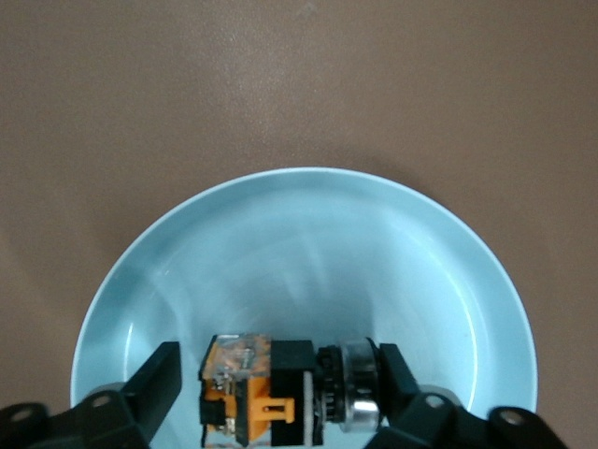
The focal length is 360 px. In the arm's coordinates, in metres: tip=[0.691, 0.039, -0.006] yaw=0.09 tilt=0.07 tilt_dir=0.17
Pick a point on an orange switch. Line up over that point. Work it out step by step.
Orange switch: pixel (271, 393)
Where the gripper would land: (279, 365)
Offset right in the image: about -0.003 m
Offset up in the image: about 0.005 m (measured parallel to the ground, though from here the point appears below the landing spot)
Image right, in the arm's axes = (cos(yaw), sin(yaw)) = (cos(0.09), sin(0.09)) = (0.996, 0.090)
Image up, in the arm's axes = (-sin(yaw), cos(yaw)) = (-0.090, 0.996)
Move = offset right * image right + offset up * image up = -0.003 * (0.996, 0.090) + 0.005 * (-0.090, 0.996) = (-0.003, 0.005) m
Target = tip + move = (0.691, 0.039) + (-0.003, 0.005) = (0.688, 0.044) m
Distance to move = sqrt((-0.003)^2 + 0.005^2) = 0.006 m
Already lined up (within 0.02 m)? 0.006 < 0.02, so yes
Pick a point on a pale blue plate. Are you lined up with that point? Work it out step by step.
Pale blue plate: pixel (299, 243)
Where the gripper would land: (279, 365)
Offset right in the image: about 0.011 m
Offset up in the image: about 0.056 m
Image right, in the arm's axes = (cos(yaw), sin(yaw)) = (cos(0.09), sin(0.09)) = (0.996, 0.090)
Image up, in the arm's axes = (-sin(yaw), cos(yaw)) = (-0.090, 0.996)
Move = offset right * image right + offset up * image up = 0.011 * (0.996, 0.090) + 0.056 * (-0.090, 0.996) = (0.006, 0.057) m
Target = tip + move = (0.691, 0.039) + (0.006, 0.057) = (0.697, 0.096) m
Distance to move = sqrt(0.006^2 + 0.057^2) = 0.057 m
Lined up (within 0.02 m)? 0.057 >= 0.02, so no
